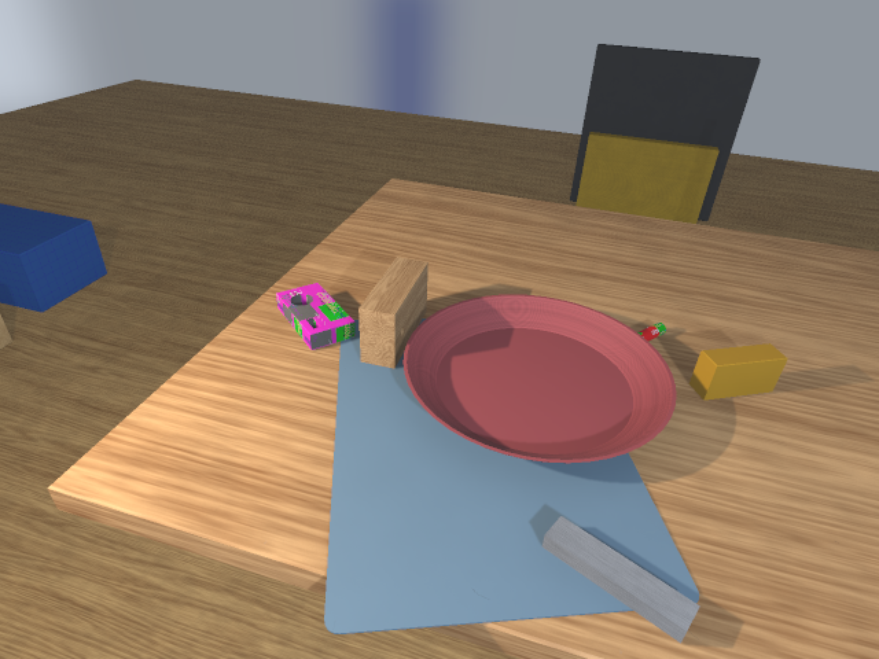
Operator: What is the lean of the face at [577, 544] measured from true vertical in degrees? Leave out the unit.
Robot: 90
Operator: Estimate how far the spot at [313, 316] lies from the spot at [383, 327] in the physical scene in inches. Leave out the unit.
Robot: 4.0
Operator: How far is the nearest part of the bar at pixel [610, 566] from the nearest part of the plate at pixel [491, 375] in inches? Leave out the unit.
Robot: 1.6
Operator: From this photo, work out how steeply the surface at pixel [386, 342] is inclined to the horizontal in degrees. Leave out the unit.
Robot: 90
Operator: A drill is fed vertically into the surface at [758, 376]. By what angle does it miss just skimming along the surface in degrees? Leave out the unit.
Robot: 0
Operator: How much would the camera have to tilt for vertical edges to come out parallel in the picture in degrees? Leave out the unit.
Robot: 34
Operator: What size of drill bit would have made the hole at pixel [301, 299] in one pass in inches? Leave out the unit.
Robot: 1.0
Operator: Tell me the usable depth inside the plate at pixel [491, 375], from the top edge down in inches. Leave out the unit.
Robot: 1.0
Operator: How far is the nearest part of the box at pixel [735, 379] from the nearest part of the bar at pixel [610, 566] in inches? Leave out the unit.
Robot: 8.9
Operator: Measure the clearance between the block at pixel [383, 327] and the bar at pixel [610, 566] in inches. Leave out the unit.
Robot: 9.0
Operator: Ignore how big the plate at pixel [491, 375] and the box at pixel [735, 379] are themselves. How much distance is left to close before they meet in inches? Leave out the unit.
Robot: 1.3
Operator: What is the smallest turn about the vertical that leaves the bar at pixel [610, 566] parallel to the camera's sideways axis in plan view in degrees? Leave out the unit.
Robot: 41
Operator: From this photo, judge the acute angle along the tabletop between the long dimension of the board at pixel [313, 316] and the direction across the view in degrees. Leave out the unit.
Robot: 56
